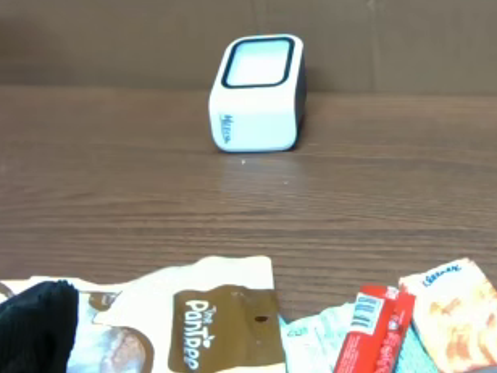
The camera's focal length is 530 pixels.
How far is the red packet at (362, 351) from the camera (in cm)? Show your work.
Physical span ≈ 2.8 cm
Opposite edges: (343, 345), (395, 362)
Apparent span = √((395 - 343)² + (362 - 345)²) = 55 px
Distance = focal length × physical span / apparent span = 530 × 2.8 / 55 = 27.0 cm
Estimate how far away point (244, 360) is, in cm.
28.4
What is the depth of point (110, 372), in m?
0.282
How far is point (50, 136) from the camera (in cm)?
63.4
